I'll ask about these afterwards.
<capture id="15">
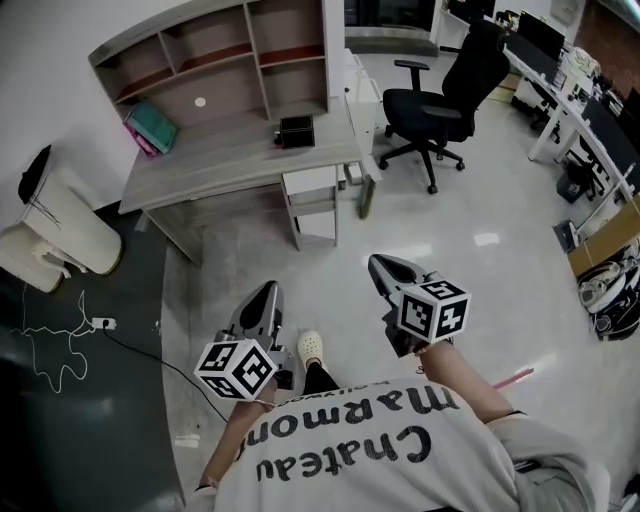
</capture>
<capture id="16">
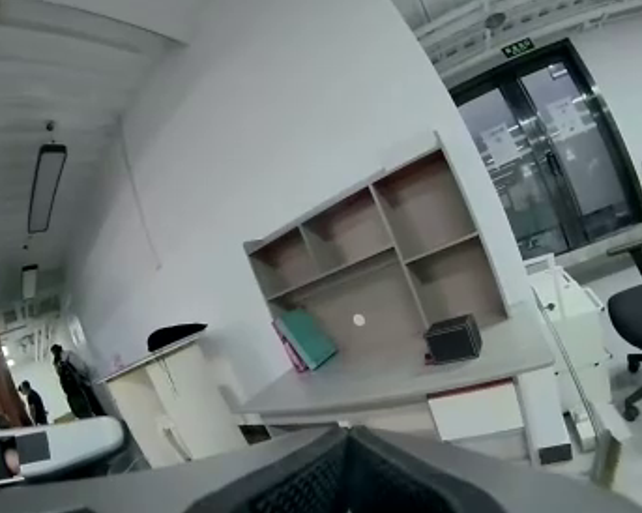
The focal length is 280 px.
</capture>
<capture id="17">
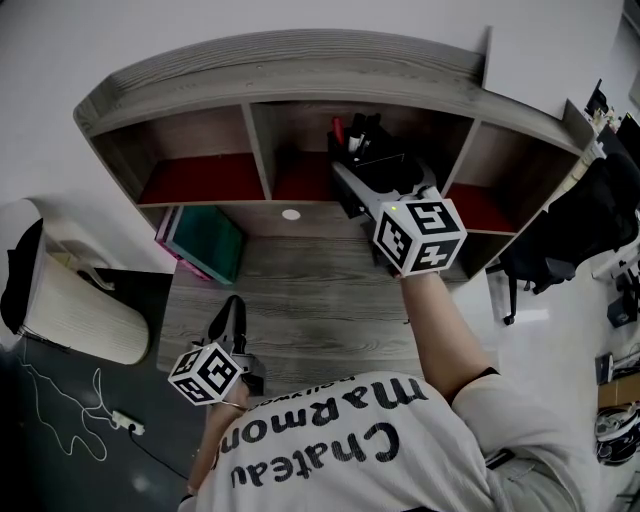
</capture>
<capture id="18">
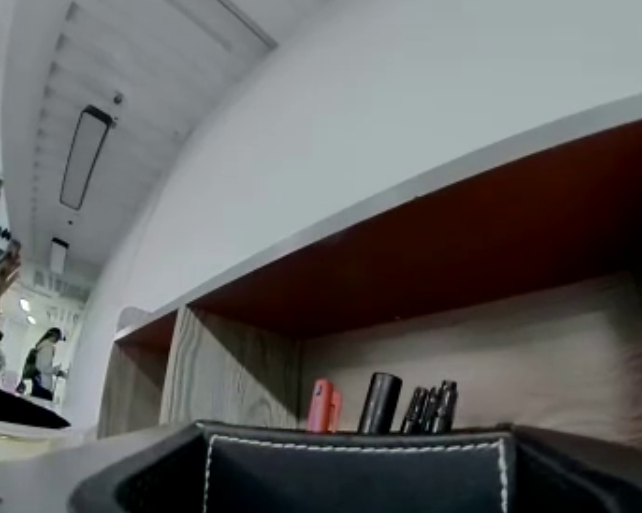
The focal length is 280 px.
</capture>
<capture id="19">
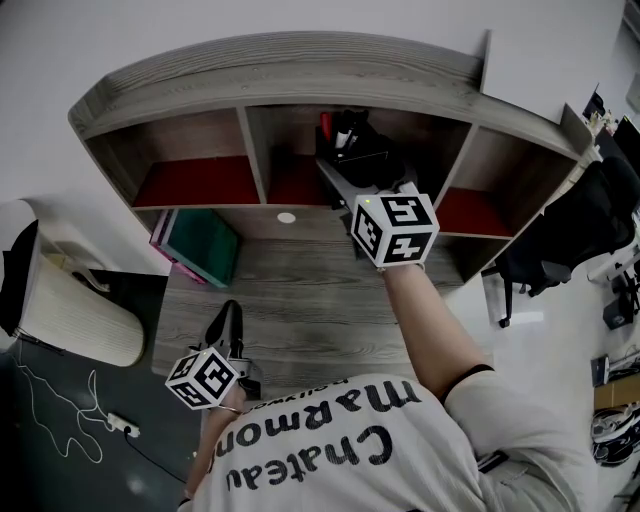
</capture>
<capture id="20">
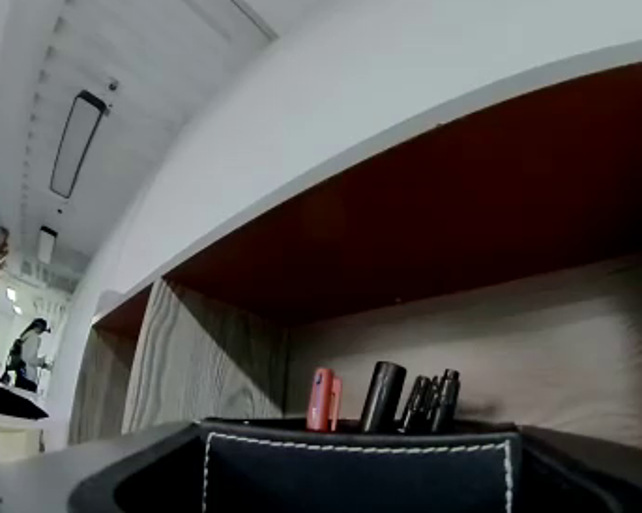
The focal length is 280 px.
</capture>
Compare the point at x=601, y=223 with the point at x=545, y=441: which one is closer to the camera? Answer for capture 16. point at x=545, y=441
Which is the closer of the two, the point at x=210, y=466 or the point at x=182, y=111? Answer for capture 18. point at x=210, y=466
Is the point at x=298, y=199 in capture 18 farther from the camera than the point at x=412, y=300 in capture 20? yes
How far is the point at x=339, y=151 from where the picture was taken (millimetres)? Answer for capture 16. 1083
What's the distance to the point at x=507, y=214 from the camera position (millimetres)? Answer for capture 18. 104
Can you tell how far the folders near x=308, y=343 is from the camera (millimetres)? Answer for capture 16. 1120
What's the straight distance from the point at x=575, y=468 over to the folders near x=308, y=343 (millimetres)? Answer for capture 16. 1194
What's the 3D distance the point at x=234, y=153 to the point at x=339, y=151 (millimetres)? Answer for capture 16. 587
